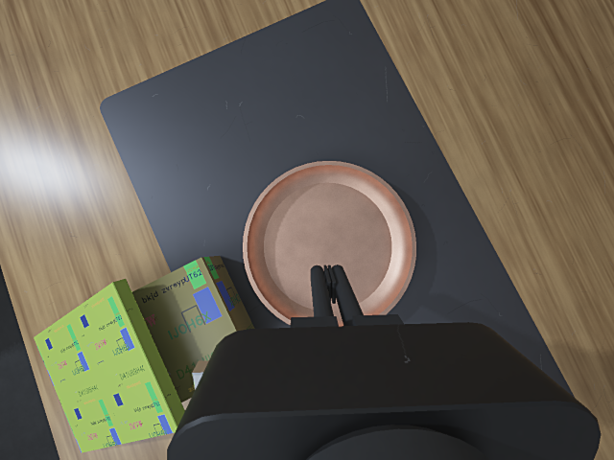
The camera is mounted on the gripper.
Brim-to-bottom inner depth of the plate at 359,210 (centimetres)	1.9 centimetres
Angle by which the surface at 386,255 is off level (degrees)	1°
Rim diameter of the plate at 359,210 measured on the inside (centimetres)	16.1 centimetres
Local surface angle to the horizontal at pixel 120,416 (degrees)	24°
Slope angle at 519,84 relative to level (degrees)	0°
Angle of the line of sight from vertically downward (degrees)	4°
